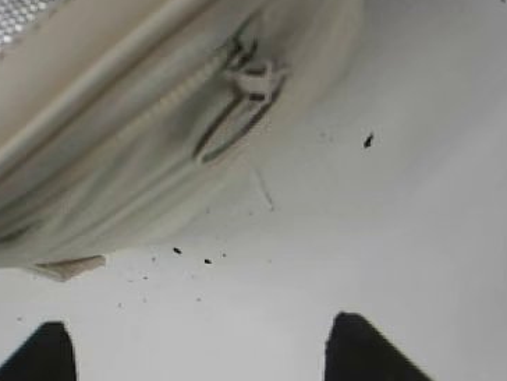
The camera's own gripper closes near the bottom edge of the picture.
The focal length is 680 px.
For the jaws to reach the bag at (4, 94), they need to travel 2.7 cm left, 5.1 cm up and 0.4 cm back.
